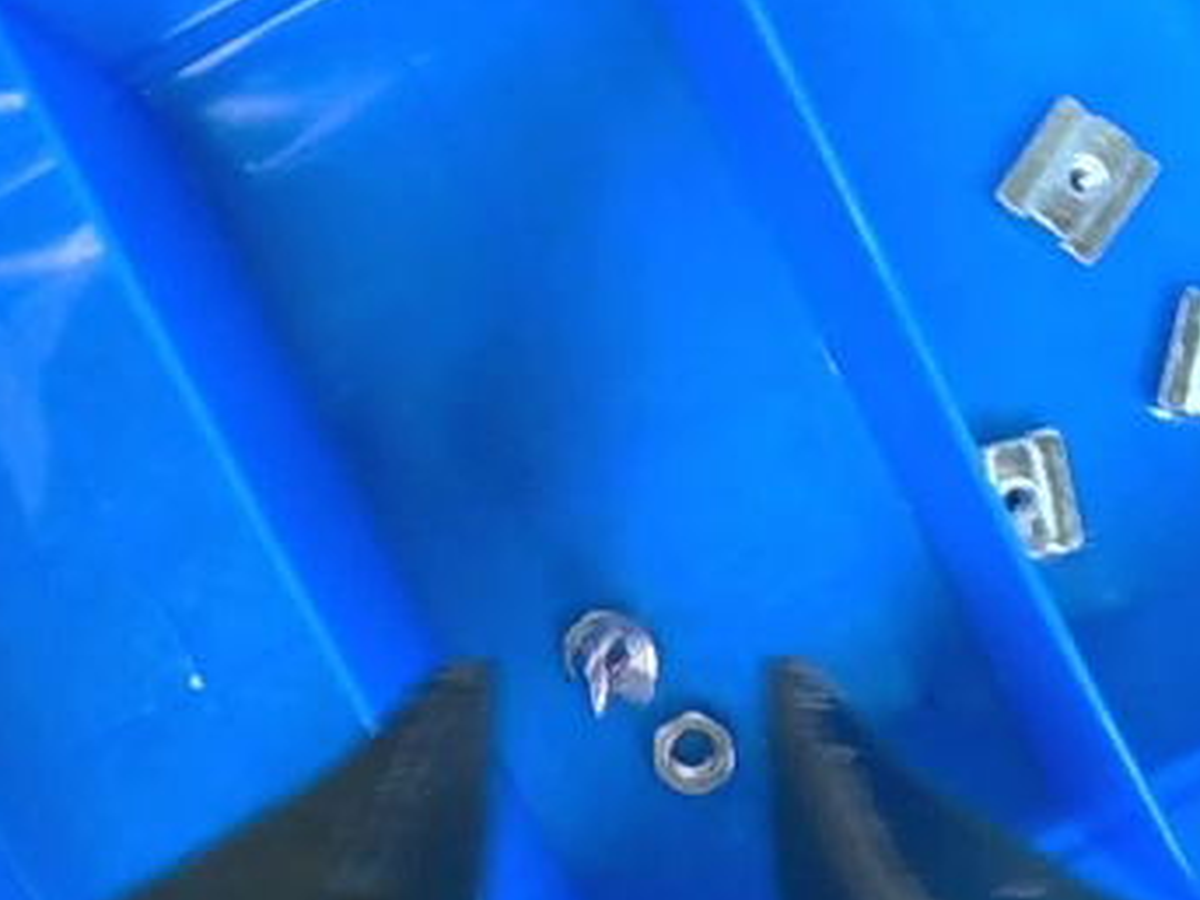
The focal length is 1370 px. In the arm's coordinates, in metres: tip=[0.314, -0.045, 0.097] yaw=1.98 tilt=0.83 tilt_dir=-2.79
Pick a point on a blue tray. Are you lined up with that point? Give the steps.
Blue tray: at (313, 183)
Spot straight below the gripper: (602, 615)
Error right in the picture ≈ -0.046 m
Error up in the picture ≈ 0.070 m
Picture right, in the arm's axes = (cos(yaw), sin(yaw)) = (cos(1.98), sin(1.98)) = (-0.398, 0.917)
Picture up, in the arm's axes = (-sin(yaw), cos(yaw)) = (-0.917, -0.398)
Move = error right · picture right + error up · picture up = -0.046 · (-0.398, 0.917) + 0.070 · (-0.917, -0.398) = (-0.046, -0.070) m
Goal = tip + move = (0.314, -0.045) + (-0.046, -0.070) = (0.268, -0.115) m
Distance to move = √((-0.046)² + (-0.070)²) = 0.084 m
Lined up (within 0.02 m)? 0.084 ≥ 0.02, so no
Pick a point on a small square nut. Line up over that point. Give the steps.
Small square nut: at (1082, 173)
Spot straight below the gripper: (602, 615)
Error right in the picture ≈ 0.077 m
Error up in the picture ≈ 0.071 m
Picture right, in the arm's axes = (cos(yaw), sin(yaw)) = (cos(1.98), sin(1.98)) = (-0.398, 0.917)
Picture up, in the arm's axes = (-sin(yaw), cos(yaw)) = (-0.917, -0.398)
Move = error right · picture right + error up · picture up = 0.077 · (-0.398, 0.917) + 0.071 · (-0.917, -0.398) = (-0.096, 0.042) m
Goal = tip + move = (0.314, -0.045) + (-0.096, 0.042) = (0.218, -0.003) m
Distance to move = √((-0.096)² + 0.042²) = 0.105 m
Lined up to begin with (within 0.02 m)? 0.105 ≥ 0.02, so no
